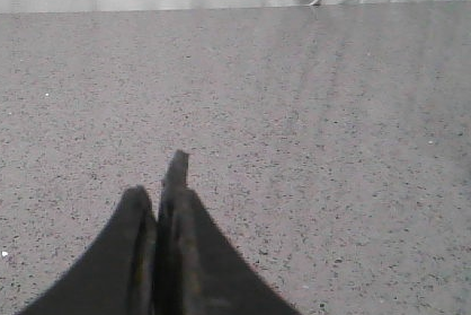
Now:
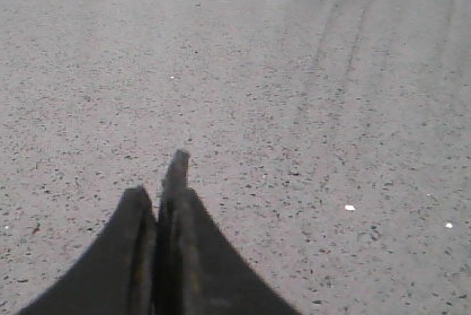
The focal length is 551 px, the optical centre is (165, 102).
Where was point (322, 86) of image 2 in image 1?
[294, 153]
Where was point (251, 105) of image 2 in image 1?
[232, 177]
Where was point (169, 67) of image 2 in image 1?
[163, 134]
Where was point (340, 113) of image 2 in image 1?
[307, 184]
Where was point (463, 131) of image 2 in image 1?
[407, 201]
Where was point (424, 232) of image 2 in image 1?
[362, 308]
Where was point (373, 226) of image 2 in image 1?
[323, 304]
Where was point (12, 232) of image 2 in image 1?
out of view
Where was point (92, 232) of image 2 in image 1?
hidden
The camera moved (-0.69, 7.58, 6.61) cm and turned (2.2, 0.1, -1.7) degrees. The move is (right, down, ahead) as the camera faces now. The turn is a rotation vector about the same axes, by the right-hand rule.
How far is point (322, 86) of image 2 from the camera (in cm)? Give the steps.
In image 1: (294, 153)
Lens distortion: small
With the camera's turn undone = (294, 153) rotated by (-2.2, -0.1, 1.7) degrees = (292, 178)
Disparity in y = 178 - 86 = 92 px
Pixels from centre = 178 - 102 = 76 px
Depth = (focal length × move down - pixels from centre × move ahead) / disparity = (551 × 7.58 - 76 × 6.61) / 92 = (4176.58 - 502.36) / 92 = 3674.22 / 92 = 39.9 cm
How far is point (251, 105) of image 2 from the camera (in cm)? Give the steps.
In image 1: (232, 177)
Lens distortion: small
With the camera's turn undone = (232, 177) rotated by (-2.2, -0.1, 1.7) degrees = (229, 201)
Disparity in y = 201 - 105 = 96 px
Pixels from centre = 201 - 102 = 99 px
Depth = (focal length × move down - pixels from centre × move ahead) / disparity = (551 × 7.58 - 99 × 6.61) / 96 = (4176.58 - 654.39) / 96 = 3522.19 / 96 = 36.7 cm
